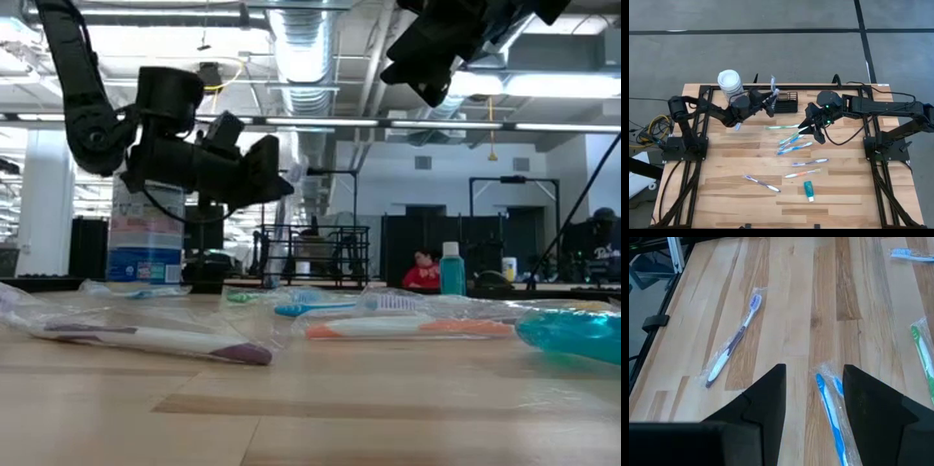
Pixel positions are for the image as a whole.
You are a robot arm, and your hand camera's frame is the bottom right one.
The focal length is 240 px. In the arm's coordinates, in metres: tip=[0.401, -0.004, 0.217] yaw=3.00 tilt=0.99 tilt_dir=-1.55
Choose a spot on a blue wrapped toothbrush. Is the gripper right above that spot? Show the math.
Blue wrapped toothbrush: pixel (832, 414)
Going straight down, the gripper lands at: (847, 452)
Error right in the image ≈ -0.012 m
Error up in the image ≈ 0.045 m
Image right, in the arm's axes = (cos(yaw), sin(yaw)) = (cos(3.00), sin(3.00)) = (-0.990, 0.141)
Image up, in the arm's axes = (-sin(yaw), cos(yaw)) = (-0.141, -0.990)
Move = error right * image right + error up * image up = -0.012 * (-0.990, 0.141) + 0.045 * (-0.141, -0.990) = (0.006, -0.046) m
Target = tip + move = (0.401, -0.004) + (0.006, -0.046) = (0.407, -0.050) m
Distance to move = sqrt(0.006^2 + (-0.046)^2) = 0.046 m
Lined up (within 0.02 m)? 0.046 >= 0.02, so no
